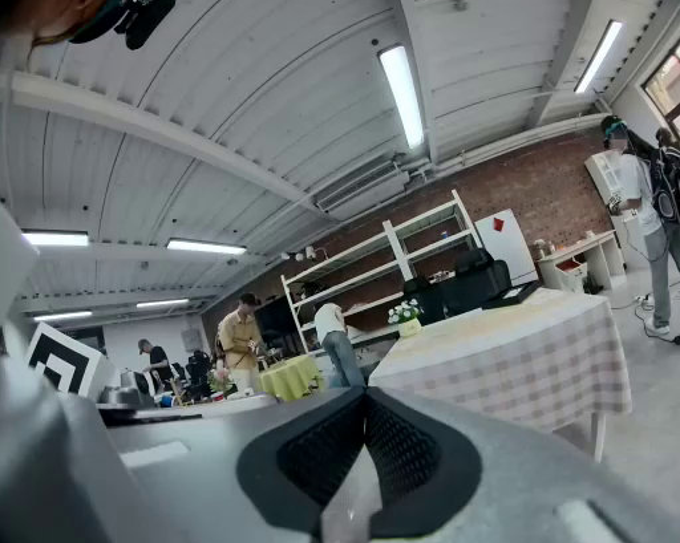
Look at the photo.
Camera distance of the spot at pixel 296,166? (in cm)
236.2 centimeters

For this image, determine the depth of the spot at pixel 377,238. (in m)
2.666 meters

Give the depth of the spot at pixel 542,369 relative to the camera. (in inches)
13.5 inches

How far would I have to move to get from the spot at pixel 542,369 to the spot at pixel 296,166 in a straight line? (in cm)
277.5 centimeters

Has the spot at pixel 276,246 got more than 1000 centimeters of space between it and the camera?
Nope

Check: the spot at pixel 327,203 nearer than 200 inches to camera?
Yep

